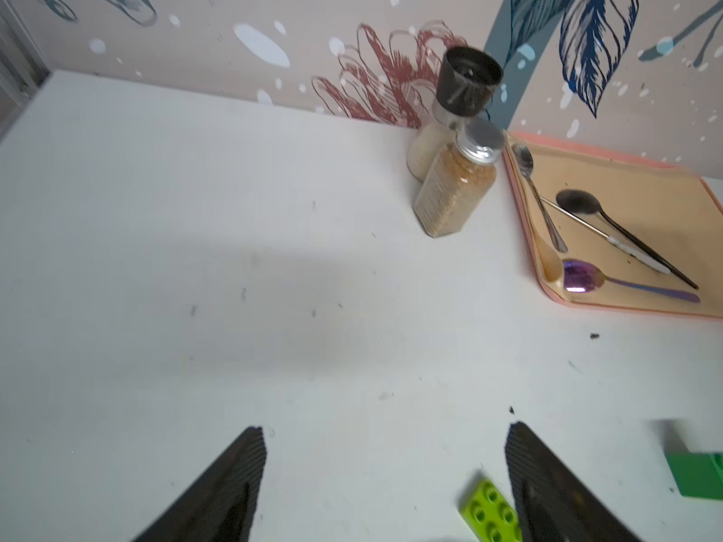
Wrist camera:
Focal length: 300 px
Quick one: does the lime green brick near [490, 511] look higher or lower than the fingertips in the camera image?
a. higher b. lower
b.
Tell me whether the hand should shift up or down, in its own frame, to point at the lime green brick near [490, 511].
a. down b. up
a.
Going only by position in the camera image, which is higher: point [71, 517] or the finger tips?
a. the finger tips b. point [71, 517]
a.
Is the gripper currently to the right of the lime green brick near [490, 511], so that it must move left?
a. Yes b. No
b.
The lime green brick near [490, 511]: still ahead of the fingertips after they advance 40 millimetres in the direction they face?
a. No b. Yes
b.
